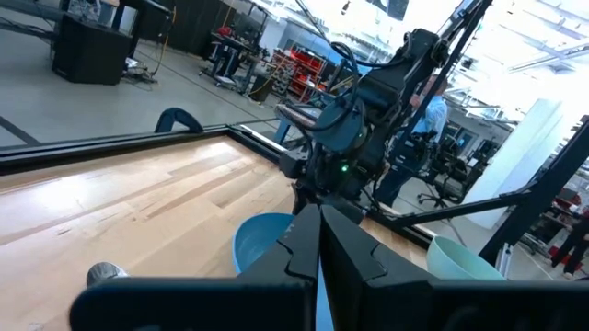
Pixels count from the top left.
<question>Tell me the distance from the viewpoint to the surface at (502, 258). Give it in m.</question>
<answer>0.65 metres</answer>
<question>What's the camera's distance to the surface at (28, 135) in m?</question>
<answer>1.88 metres</answer>
<question>Which would the camera see as farther away: the surface at (424, 43) or the surface at (193, 27)?</question>
<answer>The surface at (193, 27)</answer>
<question>In this picture, how far from the camera is the surface at (524, 83) in m?</question>
<answer>4.46 metres</answer>
